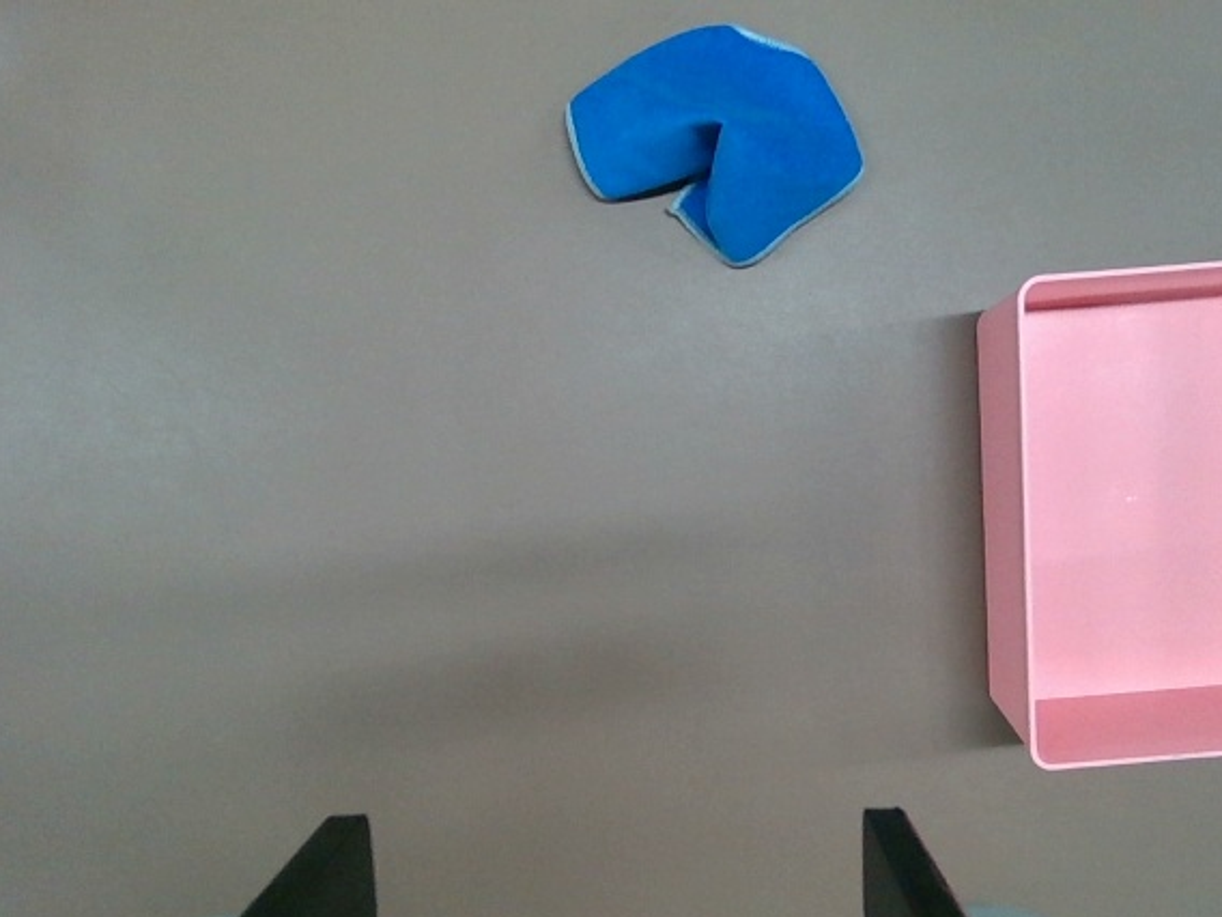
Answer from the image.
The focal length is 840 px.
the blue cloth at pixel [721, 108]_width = 14.4 centimetres
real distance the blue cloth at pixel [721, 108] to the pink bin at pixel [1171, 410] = 39.7 centimetres
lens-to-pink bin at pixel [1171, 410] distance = 61.9 centimetres
